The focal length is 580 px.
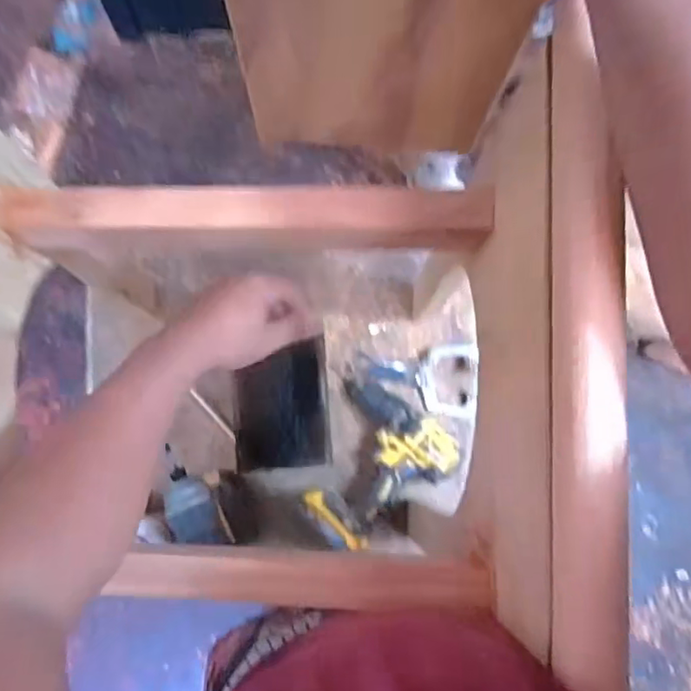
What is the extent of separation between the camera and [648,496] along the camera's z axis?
4.475ft

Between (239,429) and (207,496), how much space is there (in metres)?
0.14

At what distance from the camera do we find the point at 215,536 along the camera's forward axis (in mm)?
636

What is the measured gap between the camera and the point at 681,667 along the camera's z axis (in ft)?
4.14

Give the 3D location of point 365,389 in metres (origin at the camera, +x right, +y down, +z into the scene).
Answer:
(0.026, 0.071, 0.869)

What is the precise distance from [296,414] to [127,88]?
115.1cm

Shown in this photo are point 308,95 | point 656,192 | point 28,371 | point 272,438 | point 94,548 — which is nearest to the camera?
point 656,192

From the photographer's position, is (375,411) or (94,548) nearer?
(94,548)

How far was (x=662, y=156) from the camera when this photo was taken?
281 millimetres

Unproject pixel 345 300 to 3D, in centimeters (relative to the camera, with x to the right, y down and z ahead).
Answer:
(-0.5, -6.2, 90.0)

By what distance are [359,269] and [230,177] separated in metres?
0.67

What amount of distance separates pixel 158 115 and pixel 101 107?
0.14m

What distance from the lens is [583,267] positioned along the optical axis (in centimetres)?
32.3

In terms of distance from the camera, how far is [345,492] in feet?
2.78

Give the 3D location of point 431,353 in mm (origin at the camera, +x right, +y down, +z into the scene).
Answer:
(121, 19, 873)

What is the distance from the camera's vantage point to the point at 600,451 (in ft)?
0.99

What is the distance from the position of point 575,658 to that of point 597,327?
0.552ft

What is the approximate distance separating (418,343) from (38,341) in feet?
3.33

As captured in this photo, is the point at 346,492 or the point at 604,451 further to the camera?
the point at 346,492

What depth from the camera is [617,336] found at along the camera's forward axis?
0.32 m

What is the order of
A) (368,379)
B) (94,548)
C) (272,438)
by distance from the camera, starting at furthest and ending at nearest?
(368,379) → (272,438) → (94,548)

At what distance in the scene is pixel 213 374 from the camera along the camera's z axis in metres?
0.85

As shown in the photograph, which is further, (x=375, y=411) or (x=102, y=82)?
(x=102, y=82)
